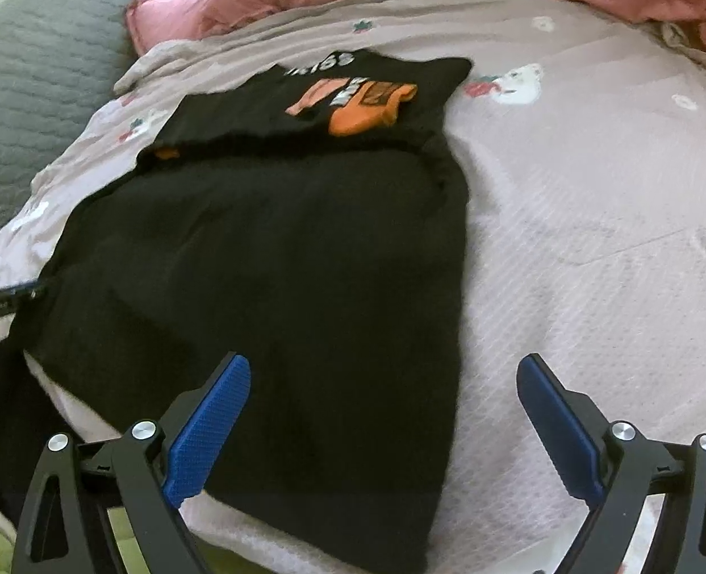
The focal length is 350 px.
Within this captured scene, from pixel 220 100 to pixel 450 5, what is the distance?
404 millimetres

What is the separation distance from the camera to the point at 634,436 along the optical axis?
0.057 meters

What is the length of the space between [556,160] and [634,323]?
13.3 cm

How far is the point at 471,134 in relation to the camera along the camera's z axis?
24.8 centimetres

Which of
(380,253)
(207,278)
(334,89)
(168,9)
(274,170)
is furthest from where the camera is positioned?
(168,9)

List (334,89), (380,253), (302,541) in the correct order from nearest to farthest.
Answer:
1. (302,541)
2. (380,253)
3. (334,89)

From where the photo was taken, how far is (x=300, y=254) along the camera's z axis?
19.0cm

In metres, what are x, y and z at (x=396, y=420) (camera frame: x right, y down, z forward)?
(0.017, 0.054, 0.133)

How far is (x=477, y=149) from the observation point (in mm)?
230

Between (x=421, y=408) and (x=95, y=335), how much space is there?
23.0 cm

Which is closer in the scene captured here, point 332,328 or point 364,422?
point 364,422

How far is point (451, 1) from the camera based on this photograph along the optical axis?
16.51 inches

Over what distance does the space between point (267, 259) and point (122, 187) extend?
27.6cm

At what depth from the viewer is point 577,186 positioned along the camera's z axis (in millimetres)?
185

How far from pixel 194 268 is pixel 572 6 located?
64.0cm

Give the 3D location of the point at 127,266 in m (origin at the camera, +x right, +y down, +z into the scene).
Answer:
(-0.181, -0.013, 0.236)

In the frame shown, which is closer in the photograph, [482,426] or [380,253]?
[482,426]

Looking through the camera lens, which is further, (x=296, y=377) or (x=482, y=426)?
(x=296, y=377)

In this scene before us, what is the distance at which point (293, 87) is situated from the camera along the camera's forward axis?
0.354 metres

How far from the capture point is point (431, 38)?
363mm

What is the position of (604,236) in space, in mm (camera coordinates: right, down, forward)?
(142, -27, 159)

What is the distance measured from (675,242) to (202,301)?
28.6 centimetres

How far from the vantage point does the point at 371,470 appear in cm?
12.6
